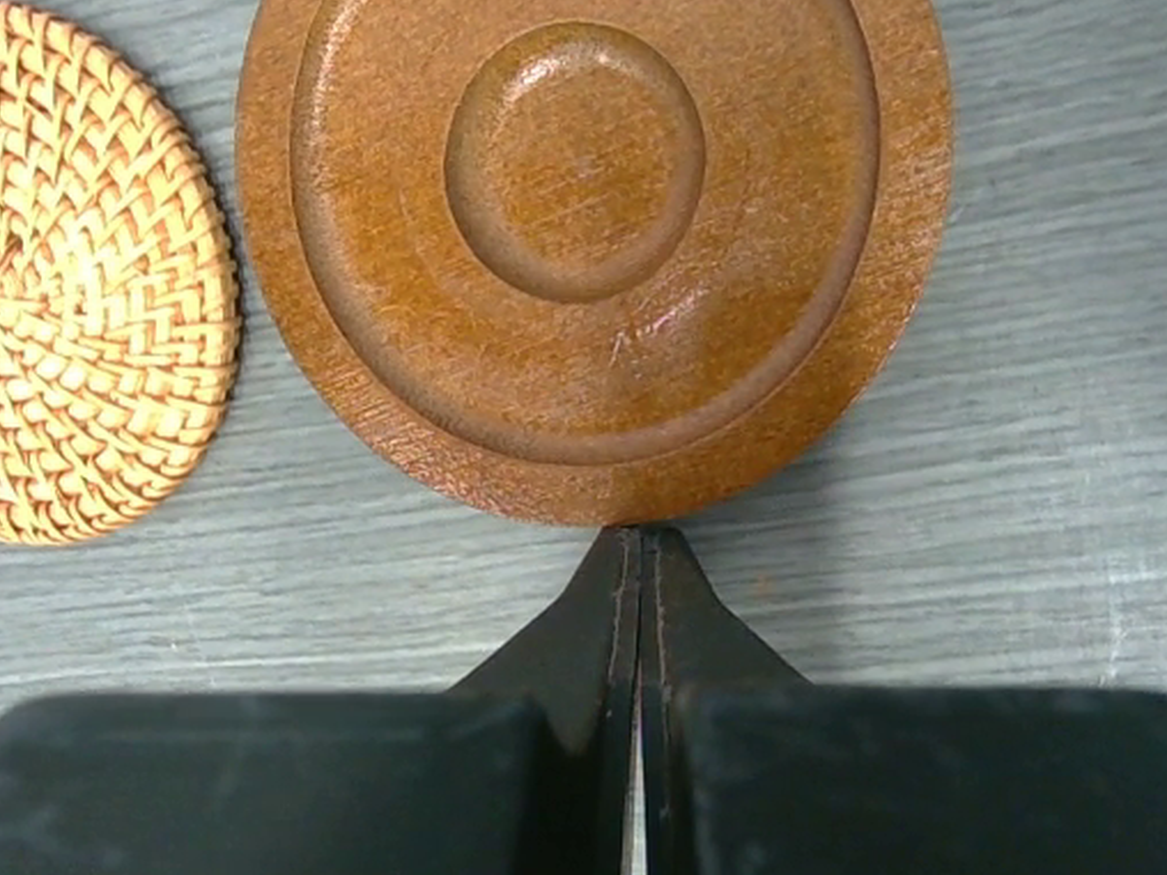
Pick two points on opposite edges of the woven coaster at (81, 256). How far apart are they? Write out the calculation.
True span ~ 9.1 cm
Opposite edges: (84, 33), (84, 538)
Span in pixels = 538 - 33 = 505 px
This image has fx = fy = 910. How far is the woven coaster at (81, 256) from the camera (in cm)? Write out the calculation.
Depth = focal length * true span / span in pixels = 910 * 9.1 / 505 = 16.4 cm
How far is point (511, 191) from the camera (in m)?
0.136
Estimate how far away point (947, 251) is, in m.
0.133
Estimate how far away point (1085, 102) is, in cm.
12.6
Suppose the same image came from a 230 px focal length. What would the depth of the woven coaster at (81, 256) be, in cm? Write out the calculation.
Depth = focal length * true span / span in pixels = 230 * 9.1 / 505 = 4.1 cm
